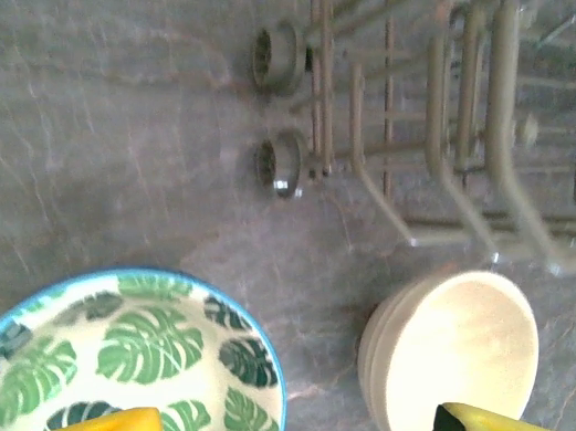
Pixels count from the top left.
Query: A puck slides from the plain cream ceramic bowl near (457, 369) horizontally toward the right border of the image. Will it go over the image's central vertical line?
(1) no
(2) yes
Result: (1)
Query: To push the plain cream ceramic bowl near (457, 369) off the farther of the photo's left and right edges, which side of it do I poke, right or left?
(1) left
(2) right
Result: (2)
